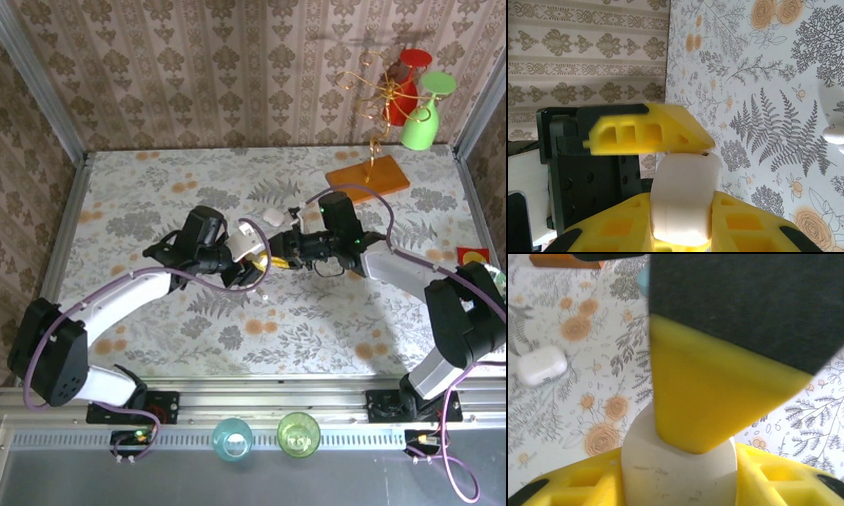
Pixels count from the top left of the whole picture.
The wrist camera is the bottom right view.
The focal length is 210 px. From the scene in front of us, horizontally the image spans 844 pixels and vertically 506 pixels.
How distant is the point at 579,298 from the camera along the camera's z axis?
0.325 meters

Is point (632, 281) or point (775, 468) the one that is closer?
point (775, 468)

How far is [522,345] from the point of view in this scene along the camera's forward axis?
291mm

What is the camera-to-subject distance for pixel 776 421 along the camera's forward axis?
0.780 ft

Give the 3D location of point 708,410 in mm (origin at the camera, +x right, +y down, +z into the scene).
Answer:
(7, 7, 47)

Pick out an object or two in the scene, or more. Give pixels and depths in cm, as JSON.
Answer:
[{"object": "case", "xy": [542, 366], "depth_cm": 25.3}]

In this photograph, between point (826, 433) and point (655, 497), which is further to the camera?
point (826, 433)

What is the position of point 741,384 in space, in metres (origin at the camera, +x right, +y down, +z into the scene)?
(0.012, 0.001, 0.040)

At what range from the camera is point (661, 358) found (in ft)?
0.137

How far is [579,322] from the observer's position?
30.5cm

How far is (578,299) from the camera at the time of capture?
1.062ft

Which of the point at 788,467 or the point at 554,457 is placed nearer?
the point at 788,467

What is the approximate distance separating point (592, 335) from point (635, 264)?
15.8cm

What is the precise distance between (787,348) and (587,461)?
0.072 metres

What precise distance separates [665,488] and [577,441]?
8.20 inches

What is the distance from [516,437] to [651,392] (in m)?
0.166

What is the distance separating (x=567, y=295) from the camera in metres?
0.328

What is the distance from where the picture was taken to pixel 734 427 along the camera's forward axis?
0.166 ft
